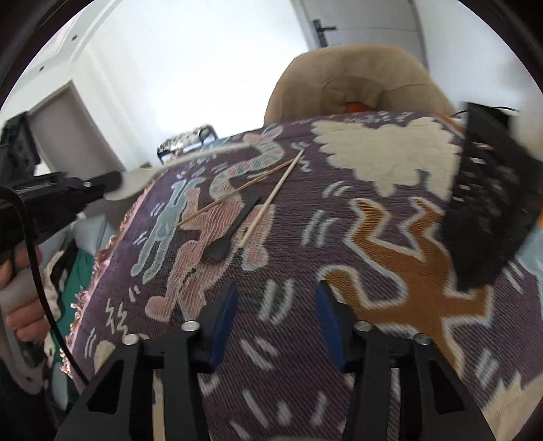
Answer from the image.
1. is the spot at (109, 225) more distant from the lens than the spot at (156, 273)
(yes/no)
Yes.
2. is the black spoon at (234, 224) more distant from the lens than the spot at (357, 72)
(yes/no)
No.
3. is the spot at (121, 368) more distant from the lens than the spot at (180, 218)
(yes/no)
No.
4. is the spot at (175, 228) more distant from the lens than the spot at (190, 331)
(yes/no)
Yes.
5. Between the black spoon at (234, 224) and the spot at (190, 331), how far is it? Measure in cm. Digits only.
17.5
